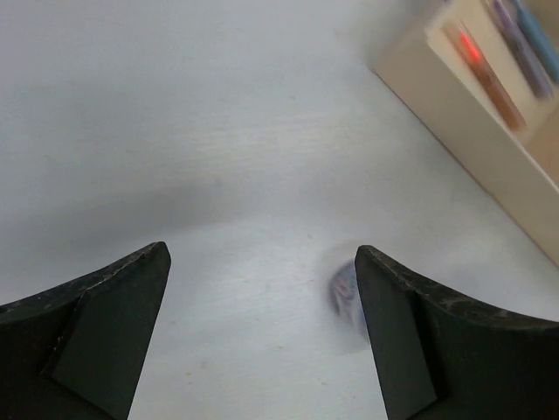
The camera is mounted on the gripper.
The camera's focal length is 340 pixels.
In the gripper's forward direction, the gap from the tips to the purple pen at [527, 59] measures 222 millimeters.
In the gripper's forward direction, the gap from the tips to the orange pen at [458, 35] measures 228 millimeters.
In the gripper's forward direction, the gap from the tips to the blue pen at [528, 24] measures 243 millimeters.
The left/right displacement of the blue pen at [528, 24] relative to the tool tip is 232 millimeters to the right.
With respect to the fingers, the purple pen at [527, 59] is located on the right.
